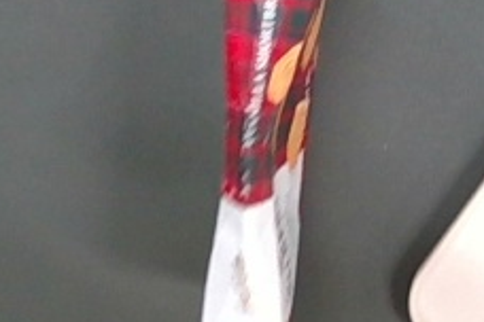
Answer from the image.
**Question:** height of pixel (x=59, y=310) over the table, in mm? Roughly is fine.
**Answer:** Approximately 0 millimetres

